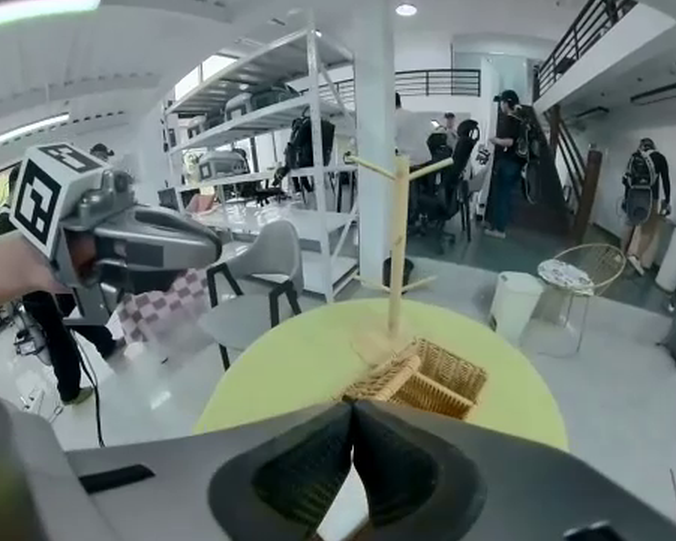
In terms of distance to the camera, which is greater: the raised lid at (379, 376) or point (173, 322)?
point (173, 322)
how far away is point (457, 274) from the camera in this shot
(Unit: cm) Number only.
173.9
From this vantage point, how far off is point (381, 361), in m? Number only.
0.388
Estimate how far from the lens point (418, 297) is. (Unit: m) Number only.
1.852
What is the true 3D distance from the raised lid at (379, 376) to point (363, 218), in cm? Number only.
165.5
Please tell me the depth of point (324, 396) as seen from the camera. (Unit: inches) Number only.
13.6
